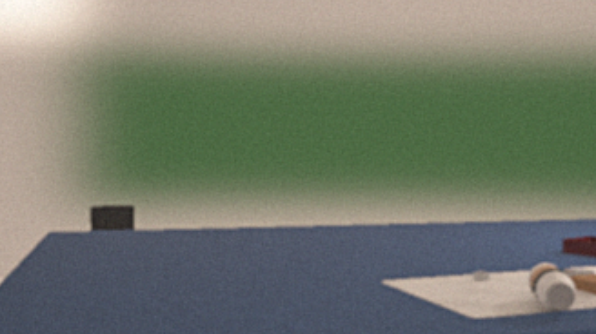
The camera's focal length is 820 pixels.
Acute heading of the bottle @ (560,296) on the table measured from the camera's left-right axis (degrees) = 83
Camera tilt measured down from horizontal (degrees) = 2
